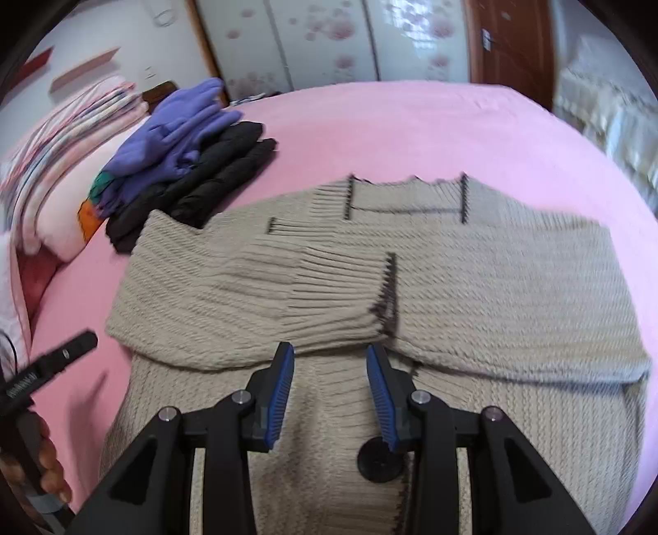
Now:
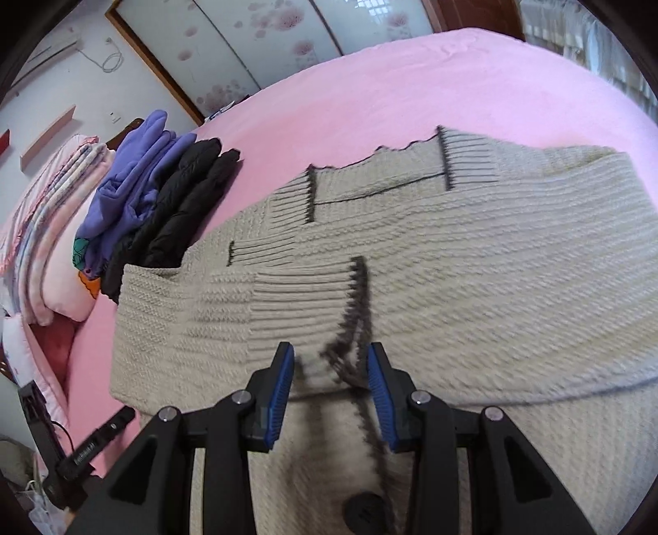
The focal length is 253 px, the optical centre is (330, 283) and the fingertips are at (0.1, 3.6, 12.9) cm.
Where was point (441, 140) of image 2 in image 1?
[463, 185]
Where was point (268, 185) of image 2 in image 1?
[305, 181]
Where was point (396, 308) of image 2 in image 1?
[416, 296]
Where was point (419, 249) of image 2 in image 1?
[437, 259]
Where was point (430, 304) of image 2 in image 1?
[442, 297]
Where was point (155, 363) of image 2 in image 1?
[168, 309]
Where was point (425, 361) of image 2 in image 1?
[437, 332]
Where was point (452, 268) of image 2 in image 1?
[460, 277]
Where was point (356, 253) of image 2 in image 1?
[389, 251]
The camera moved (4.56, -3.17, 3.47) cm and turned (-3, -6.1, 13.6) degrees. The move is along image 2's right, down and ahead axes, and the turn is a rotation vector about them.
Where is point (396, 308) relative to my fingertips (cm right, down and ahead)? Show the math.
Same point in image 1: (416, 296)
Lens distortion: small
Without the rotation = (416, 296) rotated by (3, 6.1, -13.6) degrees = (446, 258)
Shift in x = 446 - 396 = 50 px
Pixels from centre = 446 - 330 = 116 px
Depth = (focal length * move right - pixels from centre * move ahead) / shift = (253 * 4.56 - 116 * 3.47) / 50 = (1153.68 - 402.52) / 50 = 751.16 / 50 = 15.0 cm
Right of the camera = (x - centre x) * depth / focal length = (396 - 330) * 15.0 / 253 = 3.9 cm
Down from the camera = (y - centre y) * depth / focal length = (308 - 283) * 15.0 / 253 = 1.5 cm
From the fingertips = (right, down, depth) - fingertips = (3.9, 1.5, 15.0) - (0.1, 3.6, 12.9) = (3.8, -2.1, 2.1) cm
Between the fingers? no
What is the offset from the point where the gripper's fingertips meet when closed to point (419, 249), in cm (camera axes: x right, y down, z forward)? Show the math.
Same point in image 1: (437, 259)
Lens distortion: too large to triangulate
Depth by eye: about 15.6 cm
Right of the camera: about 5.8 cm
Down from the camera: about -2.2 cm
From the fingertips = (right, down, depth) - fingertips = (5.8, -2.2, 15.6) - (0.1, 3.6, 12.9) = (5.7, -5.8, 2.7) cm
Between the fingers? no
